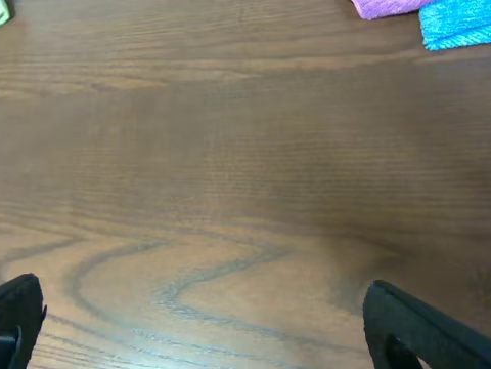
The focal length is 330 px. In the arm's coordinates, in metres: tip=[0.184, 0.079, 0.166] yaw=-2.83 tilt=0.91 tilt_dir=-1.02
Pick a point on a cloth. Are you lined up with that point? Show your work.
Cloth: pixel (475, 22)
Going straight down, the gripper lands at: (270, 328)
Gap right in the picture: about 0.193 m
Gap up in the picture: about 0.233 m
Picture right, in the arm's axes = (cos(yaw), sin(yaw)) = (cos(-2.83), sin(-2.83)) = (-0.952, -0.307)
Picture up, in the arm's axes = (-sin(yaw), cos(yaw)) = (0.307, -0.952)
Move = gap right * picture right + gap up * picture up = 0.193 * (-0.952, -0.307) + 0.233 * (0.307, -0.952) = (-0.112, -0.281) m
Goal = tip + move = (0.184, 0.079) + (-0.112, -0.281) = (0.072, -0.202) m
Distance to move = sqrt((-0.112)^2 + (-0.281)^2) = 0.302 m
Lined up (within 0.02 m)? 0.302 >= 0.02, so no
